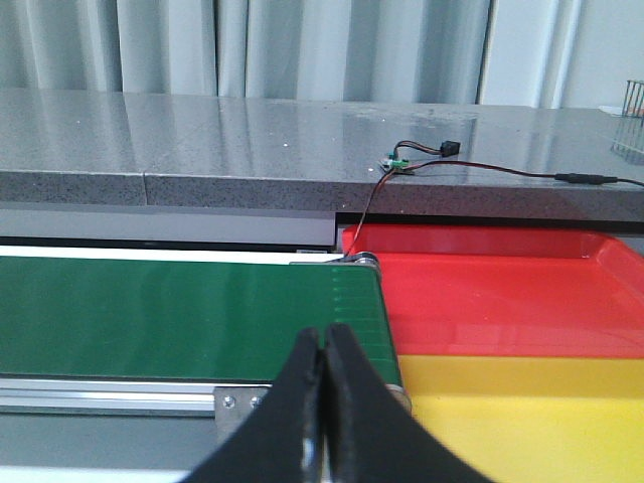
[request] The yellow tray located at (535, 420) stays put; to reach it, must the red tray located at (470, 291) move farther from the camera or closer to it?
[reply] closer
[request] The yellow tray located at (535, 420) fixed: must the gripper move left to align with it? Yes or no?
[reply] no
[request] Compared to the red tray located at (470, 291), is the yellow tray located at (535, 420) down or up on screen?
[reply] down
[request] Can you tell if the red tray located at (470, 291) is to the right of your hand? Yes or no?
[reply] yes
